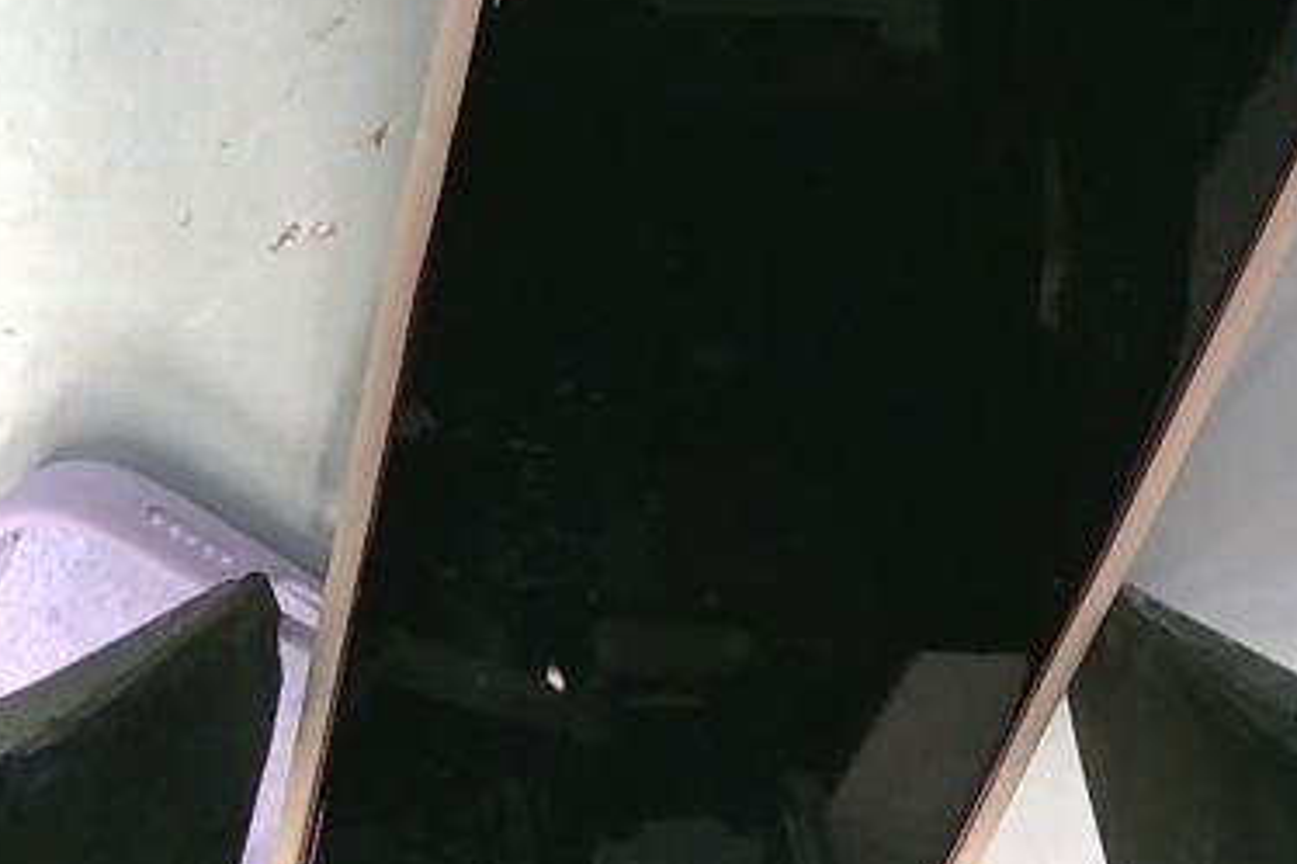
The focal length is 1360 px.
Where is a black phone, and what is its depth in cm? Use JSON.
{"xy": [879, 130], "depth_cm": 11.8}
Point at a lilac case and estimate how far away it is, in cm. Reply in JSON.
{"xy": [91, 549], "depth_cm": 16.5}
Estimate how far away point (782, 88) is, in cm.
11.7
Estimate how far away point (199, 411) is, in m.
0.157
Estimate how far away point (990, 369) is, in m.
0.126
